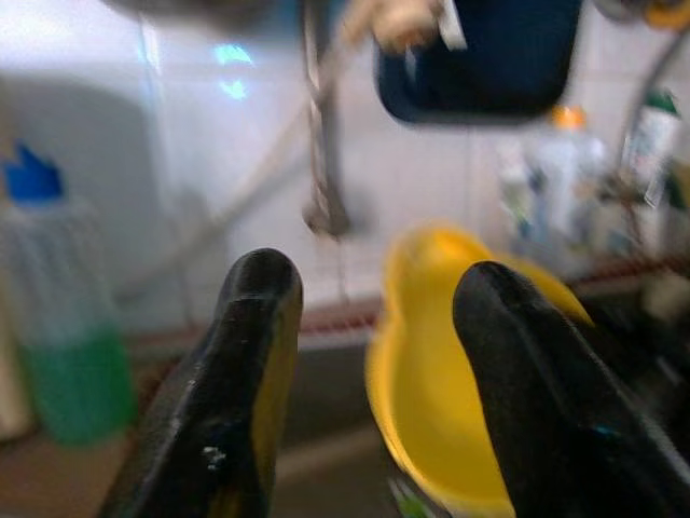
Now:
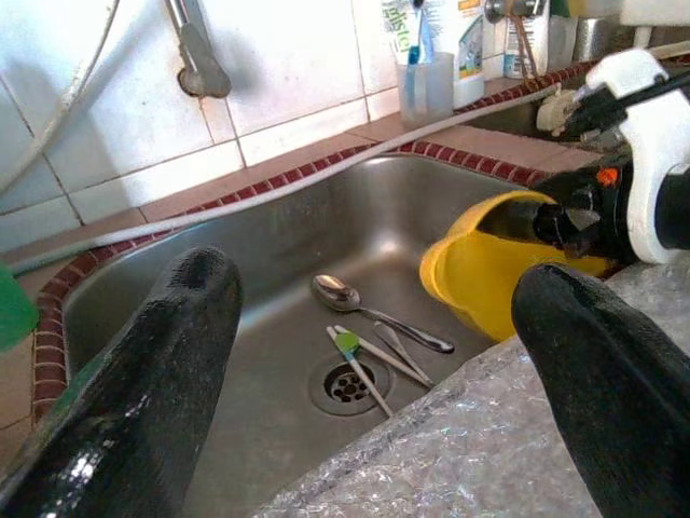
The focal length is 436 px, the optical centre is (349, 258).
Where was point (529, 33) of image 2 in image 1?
[639, 219]
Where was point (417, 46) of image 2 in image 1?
[529, 224]
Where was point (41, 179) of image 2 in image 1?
[172, 281]
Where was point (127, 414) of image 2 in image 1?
on the gripper
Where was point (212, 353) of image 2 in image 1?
on the gripper
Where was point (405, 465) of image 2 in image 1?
out of view
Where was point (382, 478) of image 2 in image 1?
out of view
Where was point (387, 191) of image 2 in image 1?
hidden
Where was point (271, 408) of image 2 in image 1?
out of view
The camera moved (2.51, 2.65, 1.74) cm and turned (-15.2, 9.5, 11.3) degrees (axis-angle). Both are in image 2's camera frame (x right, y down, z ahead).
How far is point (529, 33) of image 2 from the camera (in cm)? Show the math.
Match in image 1: (639, 219)
Lens distortion: small
Corrected for the turn = (639, 219) rotated by (15.2, -9.5, -11.3) degrees = (538, 56)
Parallax in y = 56 - 33 = 23 px
Pixels from centre = 56 - 258 = -202 px
Depth = (focal length · move down - pixels from centre · move ahead) / parallax = (436 · 2.65 - (-202) · 1.74) / 23 = (1155.4 - (-351.48)) / 23 = 1506.88 / 23 = 65.5 cm
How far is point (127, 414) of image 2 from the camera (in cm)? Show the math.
Match in image 1: it moves with the camera, so can't triangulate
Depth ≈ 5.6 cm
